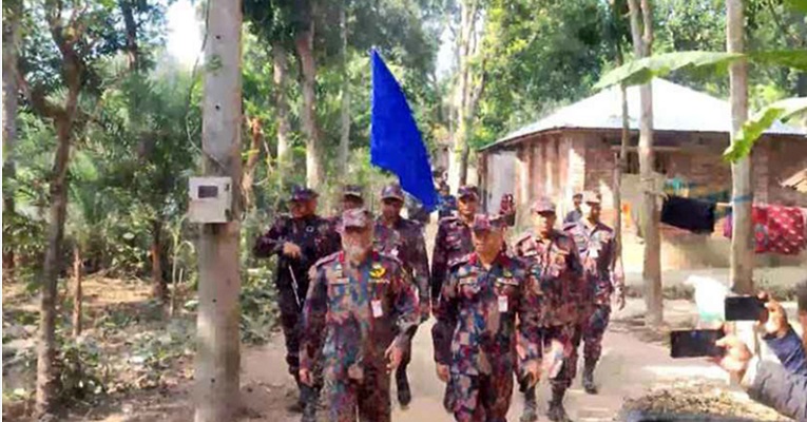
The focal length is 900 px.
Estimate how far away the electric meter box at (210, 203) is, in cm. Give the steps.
Edges: (210, 176), (210, 223)
True span: about 31.2 cm
Span in pixels = 223 - 176 = 47 px
Depth = focal length * true span / span in pixels = 900 * 31.2 / 47 = 597.4 cm
